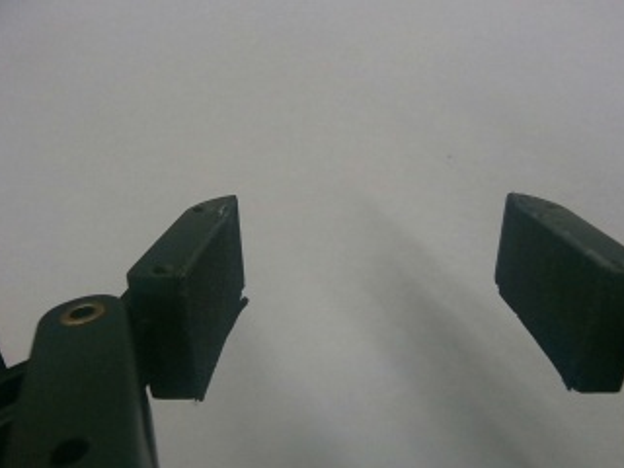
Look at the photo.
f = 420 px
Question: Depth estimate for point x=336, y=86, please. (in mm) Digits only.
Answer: 204

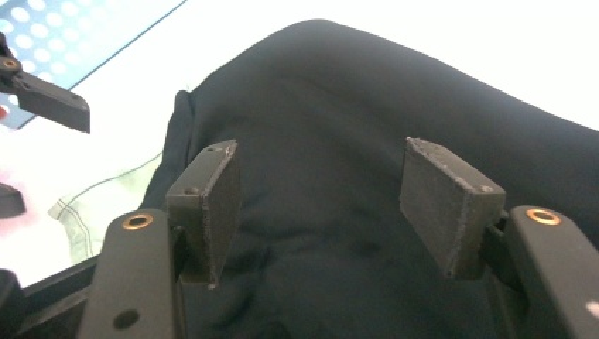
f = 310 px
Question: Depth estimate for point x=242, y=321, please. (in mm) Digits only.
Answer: 155

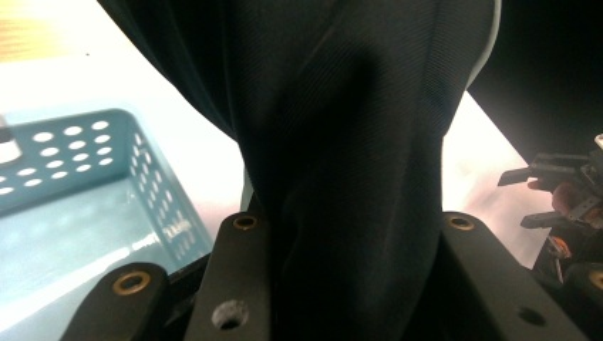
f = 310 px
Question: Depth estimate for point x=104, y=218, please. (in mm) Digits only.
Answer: 236

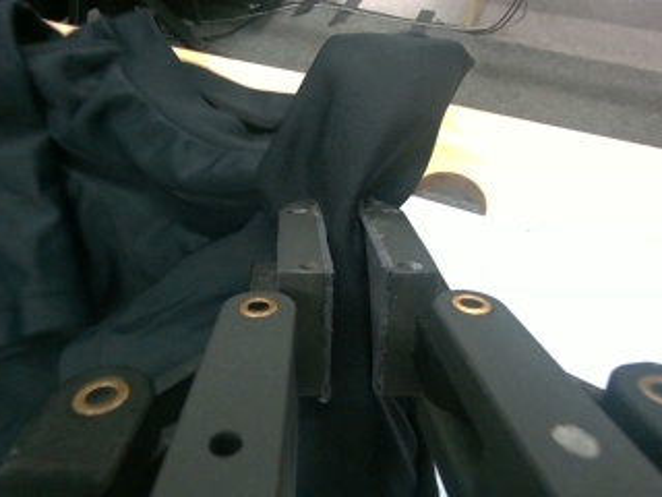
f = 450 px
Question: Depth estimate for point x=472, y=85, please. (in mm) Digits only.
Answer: 1316

